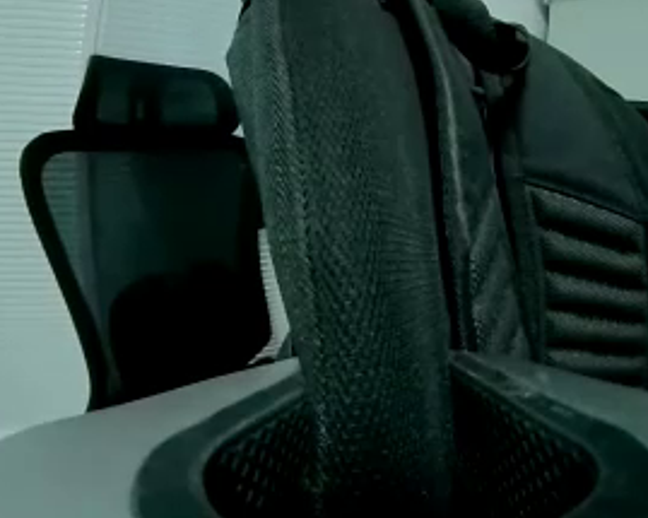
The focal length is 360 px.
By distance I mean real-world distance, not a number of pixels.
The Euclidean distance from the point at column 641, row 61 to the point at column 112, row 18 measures 1817 mm.
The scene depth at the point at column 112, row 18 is 767 mm.
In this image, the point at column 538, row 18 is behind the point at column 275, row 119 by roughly 1167 mm.
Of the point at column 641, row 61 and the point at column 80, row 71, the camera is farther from the point at column 641, row 61.
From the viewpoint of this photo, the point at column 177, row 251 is 858 mm away.
